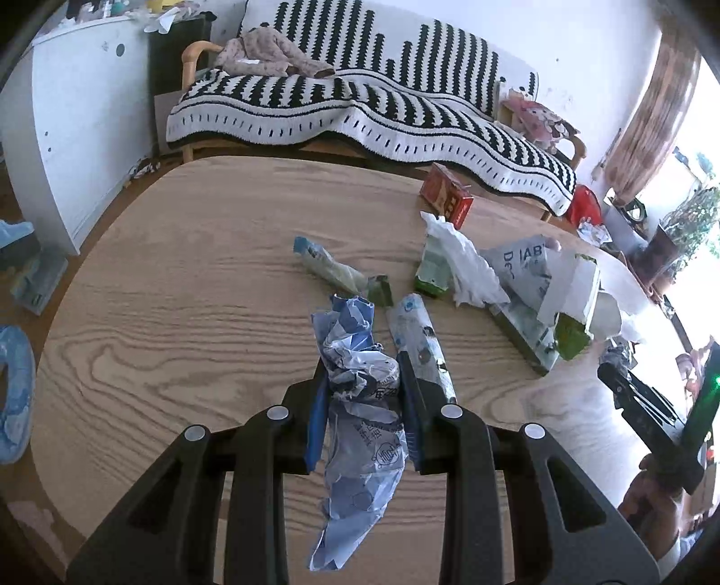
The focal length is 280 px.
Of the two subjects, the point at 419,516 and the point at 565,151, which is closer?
the point at 419,516

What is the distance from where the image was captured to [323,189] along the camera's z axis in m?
0.353

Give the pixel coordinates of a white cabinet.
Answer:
(77, 135)

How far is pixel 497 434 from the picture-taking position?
0.227 ft

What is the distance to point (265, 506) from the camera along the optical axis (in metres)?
0.043

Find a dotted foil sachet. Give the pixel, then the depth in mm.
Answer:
(421,342), 202 mm

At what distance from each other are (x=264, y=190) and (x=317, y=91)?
61.0 cm

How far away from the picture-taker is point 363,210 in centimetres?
33.9

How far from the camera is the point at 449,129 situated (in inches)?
30.41

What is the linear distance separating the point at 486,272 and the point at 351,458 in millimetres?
205

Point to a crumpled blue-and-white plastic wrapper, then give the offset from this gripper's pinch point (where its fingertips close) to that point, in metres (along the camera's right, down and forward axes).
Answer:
(360, 405), offset (0.000, 0.008, -0.032)

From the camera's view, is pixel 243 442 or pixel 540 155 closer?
pixel 243 442

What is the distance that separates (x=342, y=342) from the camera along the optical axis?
11.1cm

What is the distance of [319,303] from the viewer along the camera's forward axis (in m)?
0.237

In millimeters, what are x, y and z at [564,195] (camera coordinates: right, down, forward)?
(910, -436, 941)

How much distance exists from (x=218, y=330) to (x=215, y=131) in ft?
2.654

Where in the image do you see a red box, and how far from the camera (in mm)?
(446, 196), 340 mm

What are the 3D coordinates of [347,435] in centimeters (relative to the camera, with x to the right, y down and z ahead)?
(-0.5, 5.4, 9.5)

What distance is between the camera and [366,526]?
3.41 inches

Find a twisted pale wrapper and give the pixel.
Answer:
(333, 270)

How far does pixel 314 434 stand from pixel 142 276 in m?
0.245

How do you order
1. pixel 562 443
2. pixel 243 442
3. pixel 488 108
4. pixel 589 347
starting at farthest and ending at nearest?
1. pixel 488 108
2. pixel 589 347
3. pixel 562 443
4. pixel 243 442
